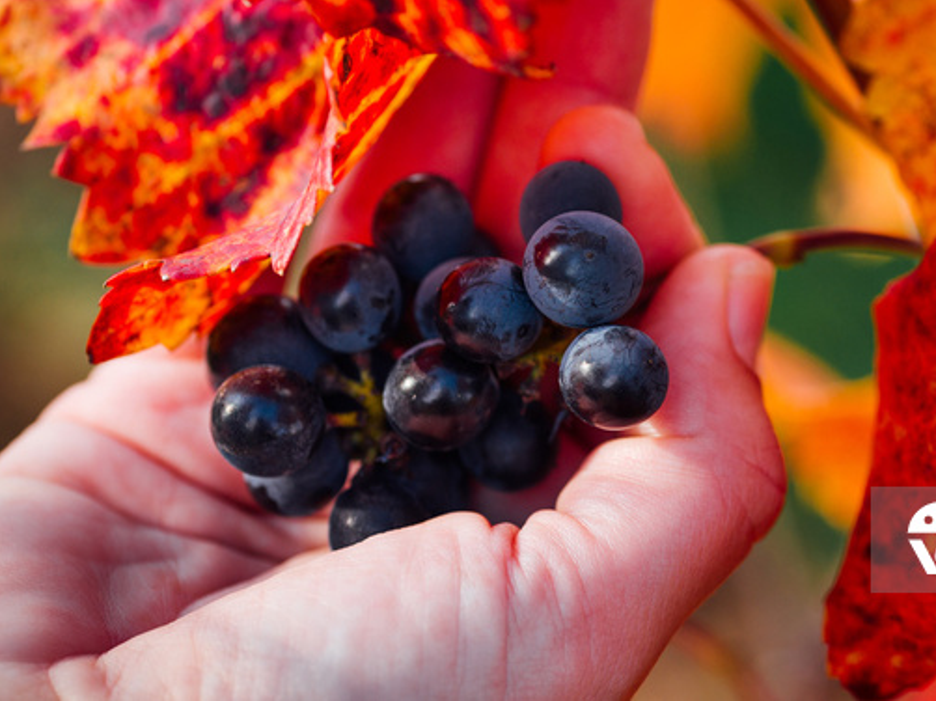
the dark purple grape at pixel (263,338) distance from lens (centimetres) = 14.5
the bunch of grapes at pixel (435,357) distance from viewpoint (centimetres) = 13.4
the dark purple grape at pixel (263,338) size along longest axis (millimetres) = 14
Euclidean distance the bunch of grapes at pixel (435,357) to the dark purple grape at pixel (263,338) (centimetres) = 2.4
